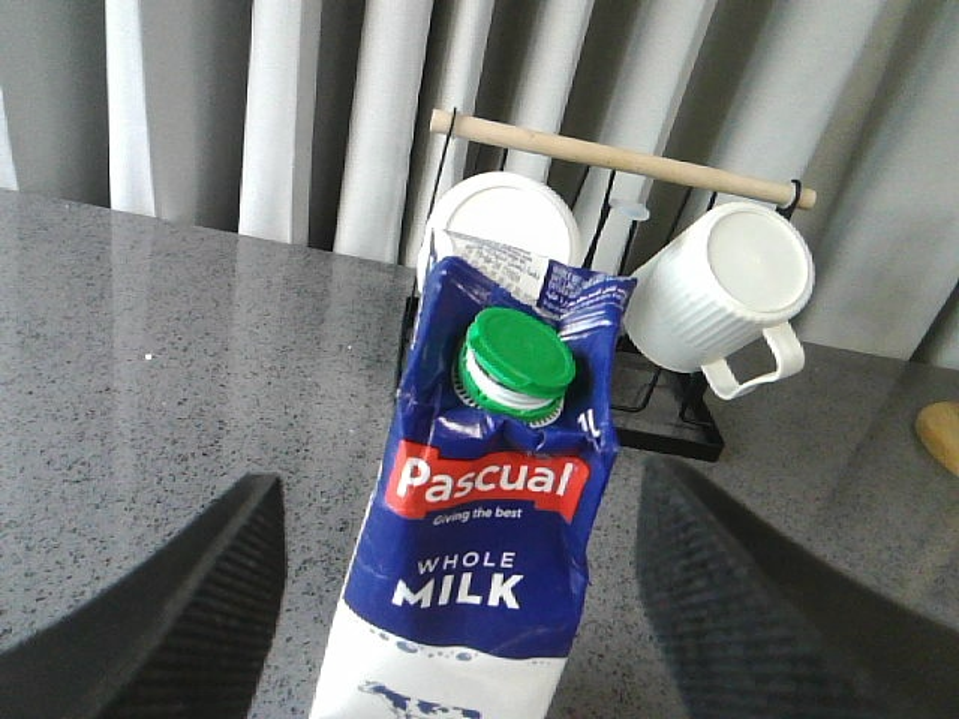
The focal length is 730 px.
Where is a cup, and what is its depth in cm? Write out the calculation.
Pixel: (724, 288)
Edge pixels: (663, 366), (805, 247)
Span in the image = √((805 - 663)² + (366 - 247)²) = 185 px
True span ≈ 11.3 cm
Distance from the camera = focal length · true span / span in the image = 730 · 11.3 / 185 = 44.6 cm
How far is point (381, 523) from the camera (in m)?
0.190
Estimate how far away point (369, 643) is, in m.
0.211
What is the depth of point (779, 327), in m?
0.418
